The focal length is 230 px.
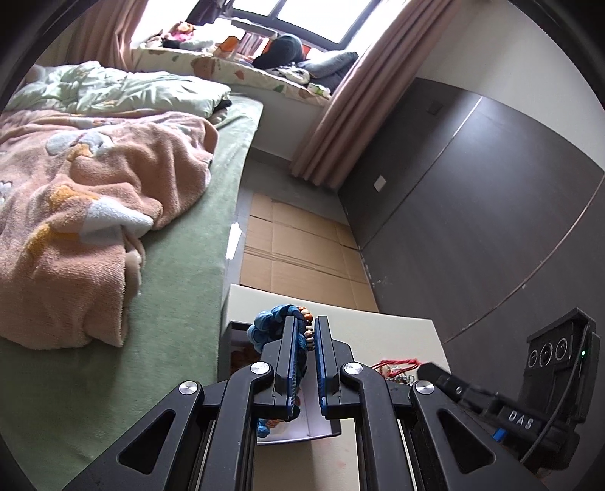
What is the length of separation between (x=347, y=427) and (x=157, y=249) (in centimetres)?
34.0

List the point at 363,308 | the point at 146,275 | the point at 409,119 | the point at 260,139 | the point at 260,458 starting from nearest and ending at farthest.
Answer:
the point at 260,458 → the point at 146,275 → the point at 363,308 → the point at 409,119 → the point at 260,139

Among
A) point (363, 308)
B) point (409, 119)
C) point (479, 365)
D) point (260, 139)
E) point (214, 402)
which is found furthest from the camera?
point (260, 139)

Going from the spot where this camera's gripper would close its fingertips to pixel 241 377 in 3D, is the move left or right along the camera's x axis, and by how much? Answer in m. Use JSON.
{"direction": "left", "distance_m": 0.022}

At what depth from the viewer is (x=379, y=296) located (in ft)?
3.746

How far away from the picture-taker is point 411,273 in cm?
97.7

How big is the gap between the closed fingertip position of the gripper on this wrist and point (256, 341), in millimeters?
38

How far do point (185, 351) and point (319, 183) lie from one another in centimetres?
160.1

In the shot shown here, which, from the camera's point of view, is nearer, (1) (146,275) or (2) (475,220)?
(1) (146,275)

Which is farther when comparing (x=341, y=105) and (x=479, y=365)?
(x=341, y=105)

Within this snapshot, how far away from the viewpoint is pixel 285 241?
3.748 ft

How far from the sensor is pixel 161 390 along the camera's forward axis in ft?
0.563

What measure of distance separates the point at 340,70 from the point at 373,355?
1.883m

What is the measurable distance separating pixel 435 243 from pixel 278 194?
95.5cm

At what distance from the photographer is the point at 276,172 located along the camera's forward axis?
1.594m

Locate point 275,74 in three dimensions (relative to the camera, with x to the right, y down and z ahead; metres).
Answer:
(-0.206, -1.320, 1.233)

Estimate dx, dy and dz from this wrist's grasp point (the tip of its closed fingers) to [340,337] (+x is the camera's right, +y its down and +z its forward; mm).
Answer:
(53, 76, 198)

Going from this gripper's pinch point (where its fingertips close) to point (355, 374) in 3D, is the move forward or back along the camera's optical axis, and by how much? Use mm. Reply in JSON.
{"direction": "back", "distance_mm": 55}

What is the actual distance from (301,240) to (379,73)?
119.6 cm

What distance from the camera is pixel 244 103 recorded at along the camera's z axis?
1.012 meters

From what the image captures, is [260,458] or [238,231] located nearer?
[260,458]

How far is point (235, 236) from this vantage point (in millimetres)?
1005

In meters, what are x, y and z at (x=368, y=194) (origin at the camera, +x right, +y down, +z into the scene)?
(0.422, -0.448, 1.440)

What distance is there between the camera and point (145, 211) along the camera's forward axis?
24.4cm

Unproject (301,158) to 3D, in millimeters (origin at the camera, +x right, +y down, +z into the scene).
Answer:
(-16, -711, 1483)

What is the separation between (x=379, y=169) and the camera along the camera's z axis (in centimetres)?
137.9

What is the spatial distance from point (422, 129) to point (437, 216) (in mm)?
589
